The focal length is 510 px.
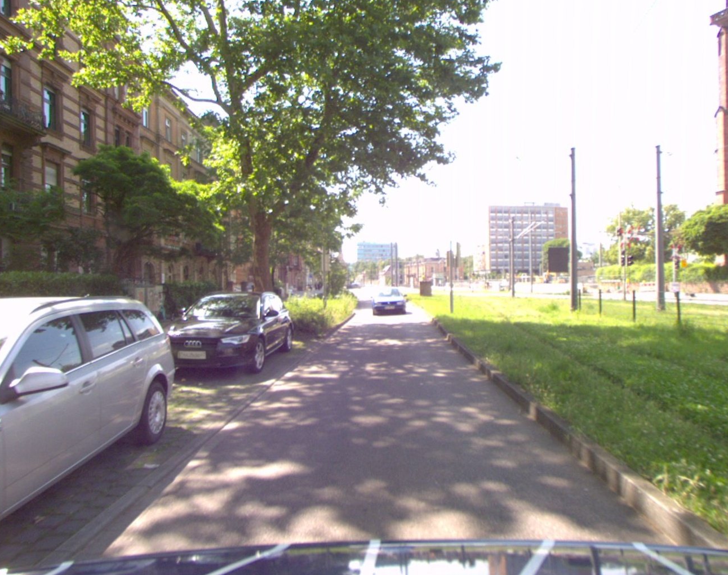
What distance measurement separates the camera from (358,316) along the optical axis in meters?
27.0

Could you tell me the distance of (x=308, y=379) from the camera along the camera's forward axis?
9.47 m

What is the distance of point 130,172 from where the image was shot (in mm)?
20515

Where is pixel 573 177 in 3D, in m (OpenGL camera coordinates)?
(9.27, 4.87, -22.32)

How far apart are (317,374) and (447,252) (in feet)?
45.2

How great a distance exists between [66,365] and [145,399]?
1.16 meters

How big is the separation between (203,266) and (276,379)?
129ft

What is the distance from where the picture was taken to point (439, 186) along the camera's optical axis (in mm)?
16724

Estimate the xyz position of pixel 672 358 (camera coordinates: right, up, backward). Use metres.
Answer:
(5.85, -1.34, -9.54)

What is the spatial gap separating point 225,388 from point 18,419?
18.8 feet

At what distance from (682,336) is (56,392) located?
13.0 m

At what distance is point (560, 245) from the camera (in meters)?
62.1

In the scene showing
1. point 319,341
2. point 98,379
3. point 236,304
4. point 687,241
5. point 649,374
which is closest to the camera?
point 98,379

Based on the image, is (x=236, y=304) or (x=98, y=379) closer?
(x=98, y=379)

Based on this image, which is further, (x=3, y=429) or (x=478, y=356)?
(x=478, y=356)

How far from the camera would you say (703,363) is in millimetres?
9163

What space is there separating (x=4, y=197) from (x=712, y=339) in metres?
22.1

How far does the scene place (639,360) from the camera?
9455mm

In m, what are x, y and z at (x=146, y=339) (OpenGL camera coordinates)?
(-2.29, -0.55, -5.49)

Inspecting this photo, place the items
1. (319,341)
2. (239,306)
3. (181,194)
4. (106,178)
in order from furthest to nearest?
(181,194) > (106,178) > (319,341) > (239,306)

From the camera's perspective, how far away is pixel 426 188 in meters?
16.8

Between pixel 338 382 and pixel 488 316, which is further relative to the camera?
pixel 488 316

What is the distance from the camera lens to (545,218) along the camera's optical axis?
4532 cm
